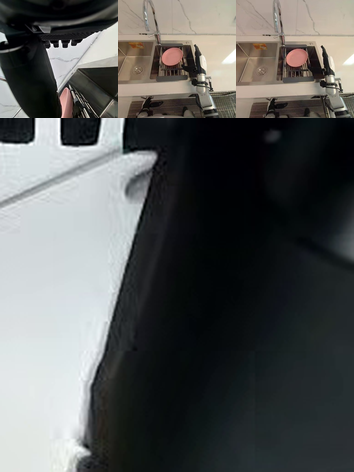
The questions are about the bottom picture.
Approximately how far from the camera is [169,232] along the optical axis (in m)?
0.048

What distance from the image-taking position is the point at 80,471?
6.4cm

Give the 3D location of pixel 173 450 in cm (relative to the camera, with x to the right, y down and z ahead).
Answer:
(-0.1, 1.4, 5.3)

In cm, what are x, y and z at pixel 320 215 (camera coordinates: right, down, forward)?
(1.0, -0.6, 4.2)

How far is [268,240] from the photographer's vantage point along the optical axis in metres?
0.043

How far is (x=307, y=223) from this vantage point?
0.042m

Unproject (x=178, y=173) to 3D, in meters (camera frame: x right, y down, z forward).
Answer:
(0.000, -0.010, 0.047)

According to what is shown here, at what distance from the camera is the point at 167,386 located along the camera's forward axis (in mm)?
51

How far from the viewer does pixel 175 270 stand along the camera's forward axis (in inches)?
1.89

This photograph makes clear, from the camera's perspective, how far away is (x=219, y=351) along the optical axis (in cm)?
4.7

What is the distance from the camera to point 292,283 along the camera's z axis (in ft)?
0.144

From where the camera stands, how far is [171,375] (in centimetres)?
5.0
